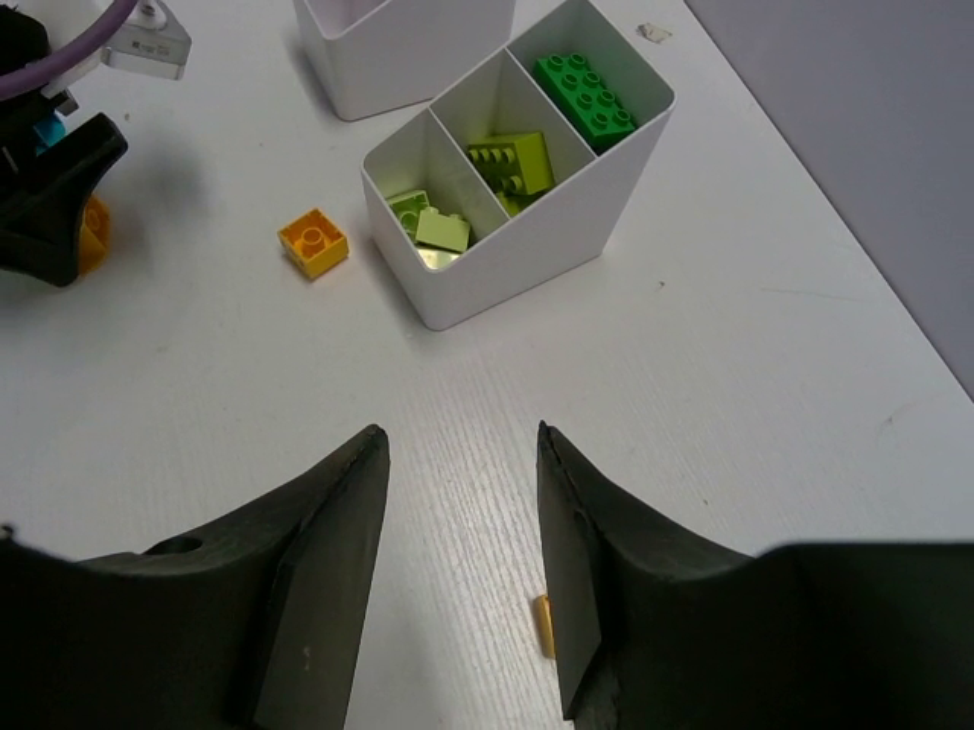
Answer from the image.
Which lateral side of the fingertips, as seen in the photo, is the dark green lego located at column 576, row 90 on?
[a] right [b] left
[a] right
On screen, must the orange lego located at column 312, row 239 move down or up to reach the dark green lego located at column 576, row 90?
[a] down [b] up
[b] up
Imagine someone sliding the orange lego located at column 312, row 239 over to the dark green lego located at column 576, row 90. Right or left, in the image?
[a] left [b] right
[b] right
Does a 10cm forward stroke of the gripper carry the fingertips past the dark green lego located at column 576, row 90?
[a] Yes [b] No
[b] No
